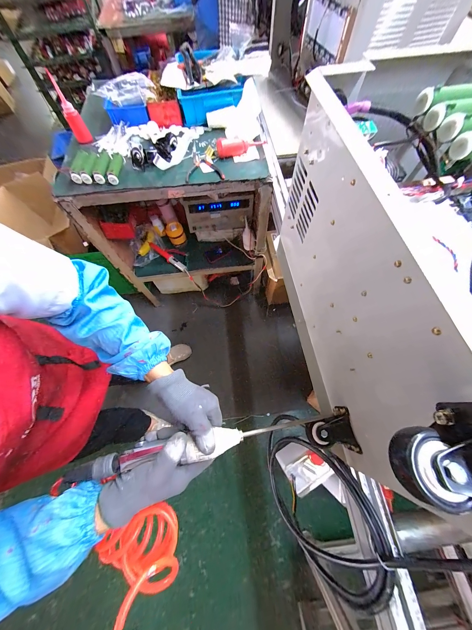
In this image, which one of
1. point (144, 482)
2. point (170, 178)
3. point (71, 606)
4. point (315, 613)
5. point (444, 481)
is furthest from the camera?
point (71, 606)

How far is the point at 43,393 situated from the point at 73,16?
8.629 feet

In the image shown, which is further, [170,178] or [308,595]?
[308,595]

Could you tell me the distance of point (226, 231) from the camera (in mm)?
1086

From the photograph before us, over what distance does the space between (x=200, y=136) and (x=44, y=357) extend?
85.2 cm

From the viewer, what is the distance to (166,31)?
4.596 feet

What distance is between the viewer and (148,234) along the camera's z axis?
1.16 meters

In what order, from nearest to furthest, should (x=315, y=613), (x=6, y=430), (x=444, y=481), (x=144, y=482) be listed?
(x=444, y=481)
(x=6, y=430)
(x=144, y=482)
(x=315, y=613)

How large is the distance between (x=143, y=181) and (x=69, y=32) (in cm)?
196.1

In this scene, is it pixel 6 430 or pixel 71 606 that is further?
pixel 71 606

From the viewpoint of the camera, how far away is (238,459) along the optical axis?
1089mm

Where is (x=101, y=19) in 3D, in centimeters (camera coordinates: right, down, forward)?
(-86.9, -191.2, 134.3)

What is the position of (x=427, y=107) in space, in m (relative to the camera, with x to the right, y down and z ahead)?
(0.285, -0.309, 0.309)

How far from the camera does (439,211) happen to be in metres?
0.31

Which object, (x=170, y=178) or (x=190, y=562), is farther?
(x=190, y=562)

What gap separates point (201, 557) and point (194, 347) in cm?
93.8

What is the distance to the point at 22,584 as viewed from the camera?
0.22m

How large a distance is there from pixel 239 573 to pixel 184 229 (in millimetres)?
1568

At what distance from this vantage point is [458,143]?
0.27 m

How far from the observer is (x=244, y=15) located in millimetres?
1052

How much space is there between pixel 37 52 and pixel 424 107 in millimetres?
2789

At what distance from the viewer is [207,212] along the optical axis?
3.270 feet

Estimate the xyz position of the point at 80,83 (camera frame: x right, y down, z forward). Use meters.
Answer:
(-1.278, -1.905, 1.709)
